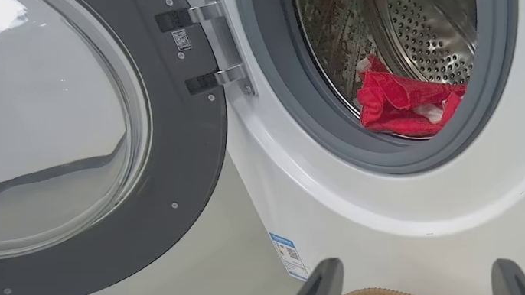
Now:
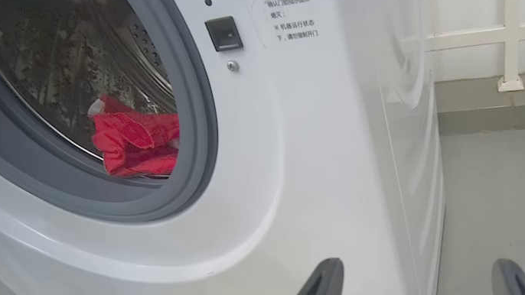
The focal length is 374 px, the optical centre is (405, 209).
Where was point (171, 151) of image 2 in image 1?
[414, 116]
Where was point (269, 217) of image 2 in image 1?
[518, 195]
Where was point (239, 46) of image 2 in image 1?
out of view
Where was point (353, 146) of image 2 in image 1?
out of view
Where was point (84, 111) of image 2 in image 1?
[345, 68]
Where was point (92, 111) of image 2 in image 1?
[360, 68]
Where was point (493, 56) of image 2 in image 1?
out of view
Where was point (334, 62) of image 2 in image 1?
out of view
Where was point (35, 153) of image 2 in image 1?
[312, 96]
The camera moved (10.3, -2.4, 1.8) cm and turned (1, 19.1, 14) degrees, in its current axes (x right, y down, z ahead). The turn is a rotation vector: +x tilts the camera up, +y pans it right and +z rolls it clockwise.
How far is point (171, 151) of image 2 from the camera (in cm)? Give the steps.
Match in image 1: (414, 116)
Lens distortion: small
With the camera's turn undone = (414, 116) rotated by (-1, -19.1, -14) degrees = (263, 134)
Parallax in x = 263 - 171 = 92 px
Pixels from centre = 263 - 405 = -142 px
Depth = (focal length · move right - pixels from centre · move ahead) / parallax = (374 · 10.3 - (-142) · 1.8) / 92 = (3852.2 - (-255.6)) / 92 = 4107.8 / 92 = 44.6 cm
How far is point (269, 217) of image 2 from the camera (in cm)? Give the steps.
Match in image 1: (518, 195)
Lens distortion: small
With the camera's turn undone = (518, 195) rotated by (-1, -19.1, -14) degrees = (386, 191)
Parallax in x = 386 - 269 = 117 px
Pixels from centre = 386 - 405 = -19 px
Depth = (focal length · move right - pixels from centre · move ahead) / parallax = (374 · 10.3 - (-19) · 1.8) / 117 = (3852.2 - (-34.2)) / 117 = 3886.4 / 117 = 33.2 cm
